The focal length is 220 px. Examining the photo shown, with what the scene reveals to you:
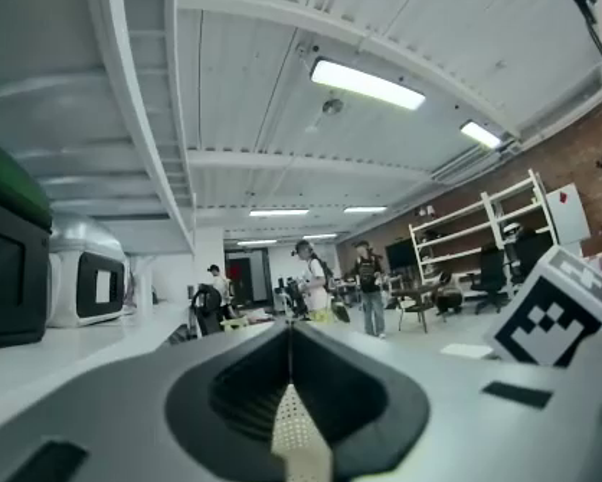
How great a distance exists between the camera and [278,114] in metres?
2.143

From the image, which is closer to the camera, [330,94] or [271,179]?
[330,94]

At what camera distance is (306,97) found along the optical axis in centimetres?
196.1

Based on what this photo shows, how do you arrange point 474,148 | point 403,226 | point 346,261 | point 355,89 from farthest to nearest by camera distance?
1. point 346,261
2. point 403,226
3. point 474,148
4. point 355,89

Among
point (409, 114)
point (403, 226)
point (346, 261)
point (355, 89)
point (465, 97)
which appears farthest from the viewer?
point (346, 261)

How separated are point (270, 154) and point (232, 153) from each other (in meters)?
0.529

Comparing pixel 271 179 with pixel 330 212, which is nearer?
pixel 271 179

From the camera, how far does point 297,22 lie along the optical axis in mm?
1016

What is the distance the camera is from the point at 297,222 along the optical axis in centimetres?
529.8

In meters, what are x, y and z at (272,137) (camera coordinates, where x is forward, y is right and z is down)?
(2.537, -0.351, -1.311)

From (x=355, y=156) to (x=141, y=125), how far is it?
3.398m

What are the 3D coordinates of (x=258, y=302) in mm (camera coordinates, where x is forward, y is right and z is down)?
(5335, -1048, 1564)

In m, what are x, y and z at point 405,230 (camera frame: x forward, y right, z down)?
(5.251, 2.647, -0.218)

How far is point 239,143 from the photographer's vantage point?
2525 mm

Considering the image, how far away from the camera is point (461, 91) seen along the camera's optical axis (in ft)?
5.759

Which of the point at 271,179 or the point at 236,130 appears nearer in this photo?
the point at 236,130

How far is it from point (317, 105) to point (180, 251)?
200.6 cm

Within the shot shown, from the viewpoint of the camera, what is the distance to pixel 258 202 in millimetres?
4464

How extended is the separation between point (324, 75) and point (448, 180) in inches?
163.24

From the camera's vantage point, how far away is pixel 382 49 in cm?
128.0

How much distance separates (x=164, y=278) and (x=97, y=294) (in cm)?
486.1

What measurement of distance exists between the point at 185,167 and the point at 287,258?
15.352 ft

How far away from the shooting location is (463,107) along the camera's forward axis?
2.283 meters
